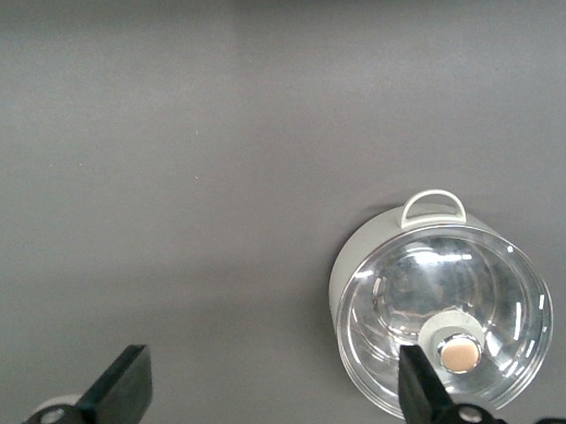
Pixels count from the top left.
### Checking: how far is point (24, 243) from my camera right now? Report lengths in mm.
I'd estimate 620 millimetres.

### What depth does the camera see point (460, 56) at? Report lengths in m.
Maybe 0.537 metres.

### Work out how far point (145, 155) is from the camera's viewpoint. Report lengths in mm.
It's roughly 585 millimetres from the lens.

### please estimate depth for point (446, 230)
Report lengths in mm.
455 millimetres, roughly.

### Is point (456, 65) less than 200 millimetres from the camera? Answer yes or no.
no

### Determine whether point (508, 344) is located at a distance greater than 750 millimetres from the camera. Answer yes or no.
no

